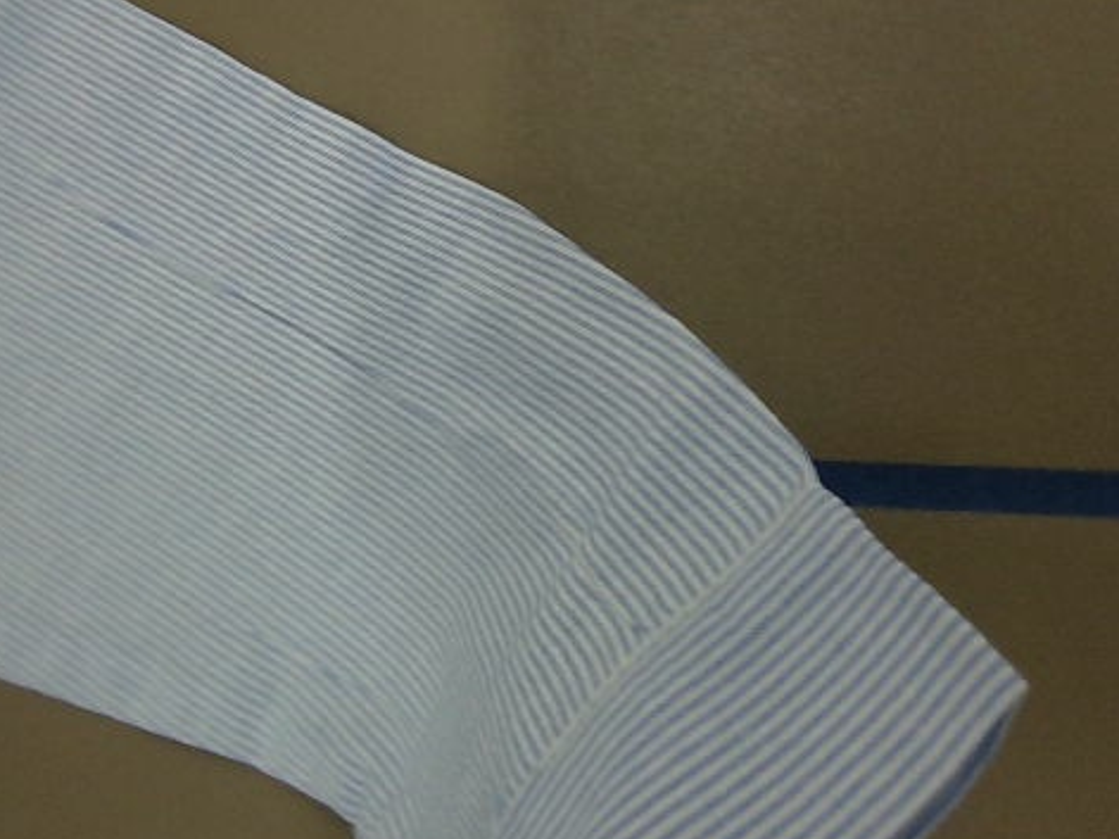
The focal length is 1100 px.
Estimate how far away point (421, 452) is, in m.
0.255
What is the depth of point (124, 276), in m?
0.274
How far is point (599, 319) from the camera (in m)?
0.247
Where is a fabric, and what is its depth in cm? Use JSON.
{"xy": [155, 400], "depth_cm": 26.9}
